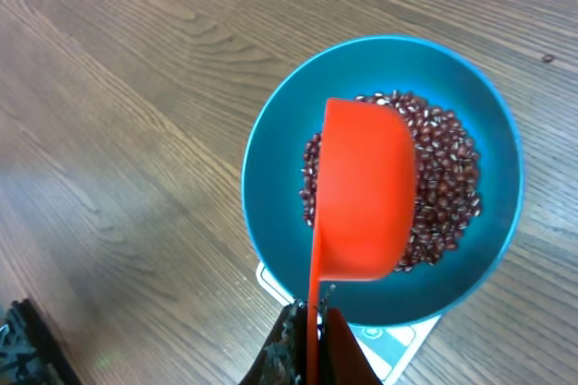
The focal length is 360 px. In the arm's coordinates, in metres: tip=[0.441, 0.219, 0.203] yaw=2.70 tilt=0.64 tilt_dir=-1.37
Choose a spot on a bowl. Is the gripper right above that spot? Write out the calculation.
Bowl: at (381, 63)
Where the gripper would land: (417, 260)
Offset right in the picture ~ -0.015 m
Offset up in the picture ~ 0.126 m
Picture right, in the arm's axes = (cos(yaw), sin(yaw)) = (cos(2.70), sin(2.70)) = (-0.904, 0.427)
Picture up, in the arm's axes = (-sin(yaw), cos(yaw)) = (-0.427, -0.904)
Move = offset right * picture right + offset up * picture up = -0.015 * (-0.904, 0.427) + 0.126 * (-0.427, -0.904) = (-0.040, -0.120) m
Target = tip + move = (0.441, 0.219) + (-0.040, -0.120) = (0.401, 0.099) m
Distance to move = sqrt((-0.040)**2 + (-0.120)**2) = 0.126 m
Lined up (within 0.02 m)? 0.126 >= 0.02, so no
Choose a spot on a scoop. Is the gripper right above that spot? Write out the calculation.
Scoop: at (365, 179)
Where the gripper would land: (417, 260)
Offset right in the picture ~ 0.012 m (measured in the arm's xy plane; from this camera angle, the point appears left of the landing spot)
Offset up in the picture ~ 0.039 m
Picture right, in the arm's axes = (cos(yaw), sin(yaw)) = (cos(2.70), sin(2.70)) = (-0.904, 0.427)
Picture up, in the arm's axes = (-sin(yaw), cos(yaw)) = (-0.427, -0.904)
Move = offset right * picture right + offset up * picture up = 0.012 * (-0.904, 0.427) + 0.039 * (-0.427, -0.904) = (-0.028, -0.030) m
Target = tip + move = (0.441, 0.219) + (-0.028, -0.030) = (0.413, 0.189) m
Distance to move = sqrt((-0.028)**2 + (-0.030)**2) = 0.041 m
Lined up (within 0.02 m)? 0.041 >= 0.02, so no
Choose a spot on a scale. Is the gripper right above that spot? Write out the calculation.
Scale: at (390, 345)
Where the gripper would land: (417, 260)
Offset right in the picture ~ -0.025 m
Offset up in the picture ~ -0.069 m
Picture right, in the arm's axes = (cos(yaw), sin(yaw)) = (cos(2.70), sin(2.70)) = (-0.904, 0.427)
Picture up, in the arm's axes = (-sin(yaw), cos(yaw)) = (-0.427, -0.904)
Move = offset right * picture right + offset up * picture up = -0.025 * (-0.904, 0.427) + (-0.069) * (-0.427, -0.904) = (0.052, 0.052) m
Target = tip + move = (0.441, 0.219) + (0.052, 0.052) = (0.493, 0.271) m
Distance to move = sqrt(0.052**2 + 0.052**2) = 0.074 m
Lined up (within 0.02 m)? 0.074 >= 0.02, so no
